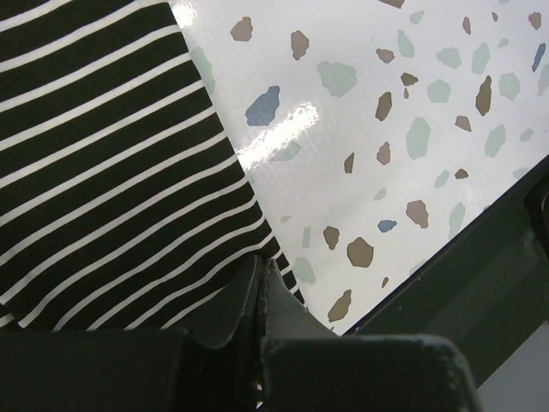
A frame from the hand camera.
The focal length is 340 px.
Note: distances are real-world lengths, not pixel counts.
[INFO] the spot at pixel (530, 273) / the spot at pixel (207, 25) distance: 10 inches
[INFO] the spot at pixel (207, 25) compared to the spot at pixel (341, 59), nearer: the spot at pixel (207, 25)
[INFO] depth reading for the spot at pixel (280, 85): 5 inches
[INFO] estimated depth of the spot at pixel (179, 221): 5 inches
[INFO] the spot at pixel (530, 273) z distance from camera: 9 inches
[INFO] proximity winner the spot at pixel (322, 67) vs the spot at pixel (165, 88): the spot at pixel (165, 88)
